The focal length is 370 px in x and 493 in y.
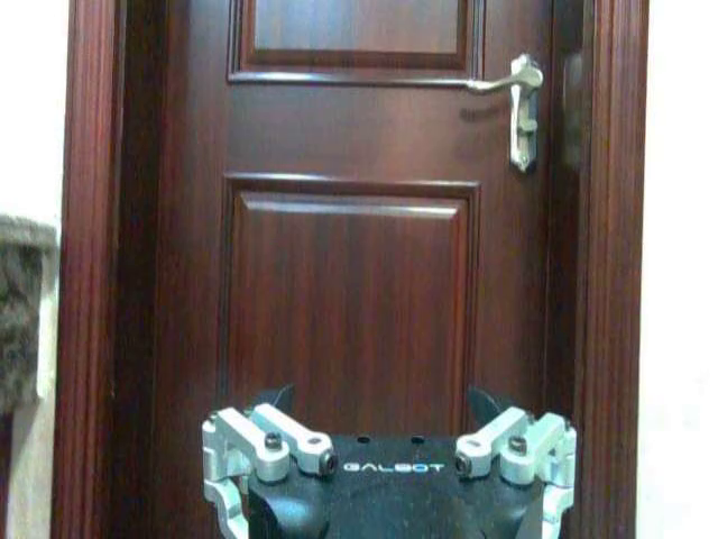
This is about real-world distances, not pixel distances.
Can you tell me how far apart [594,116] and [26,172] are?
0.841 m

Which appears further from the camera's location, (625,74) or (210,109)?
(210,109)

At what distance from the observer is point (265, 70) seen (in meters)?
0.653

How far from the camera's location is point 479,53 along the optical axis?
638 millimetres

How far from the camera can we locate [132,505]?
1.972ft

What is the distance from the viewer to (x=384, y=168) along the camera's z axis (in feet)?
2.096

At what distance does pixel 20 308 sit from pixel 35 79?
27.1cm

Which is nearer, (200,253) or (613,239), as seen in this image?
(613,239)

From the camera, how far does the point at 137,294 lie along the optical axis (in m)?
0.599

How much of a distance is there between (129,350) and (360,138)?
46.5 cm

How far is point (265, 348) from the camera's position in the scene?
64.1cm

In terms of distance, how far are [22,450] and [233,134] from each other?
0.492 m

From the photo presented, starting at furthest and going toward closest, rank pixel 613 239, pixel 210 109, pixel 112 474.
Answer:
pixel 210 109
pixel 112 474
pixel 613 239

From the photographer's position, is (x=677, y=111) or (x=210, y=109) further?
(x=210, y=109)

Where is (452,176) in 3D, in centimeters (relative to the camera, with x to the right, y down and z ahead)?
(15.1, -12.5, 63.4)

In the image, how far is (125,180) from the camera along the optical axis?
56.7 centimetres

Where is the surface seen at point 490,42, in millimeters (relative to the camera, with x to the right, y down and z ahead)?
(218, -302, 637)

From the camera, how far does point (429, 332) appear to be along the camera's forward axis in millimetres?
630

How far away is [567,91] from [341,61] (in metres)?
0.376

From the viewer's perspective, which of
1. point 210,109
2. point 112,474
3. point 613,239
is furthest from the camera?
point 210,109

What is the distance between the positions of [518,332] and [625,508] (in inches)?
8.91

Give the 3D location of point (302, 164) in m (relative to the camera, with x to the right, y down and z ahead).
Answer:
(-0.113, -0.143, 0.645)

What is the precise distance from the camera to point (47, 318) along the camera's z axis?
54.8 centimetres
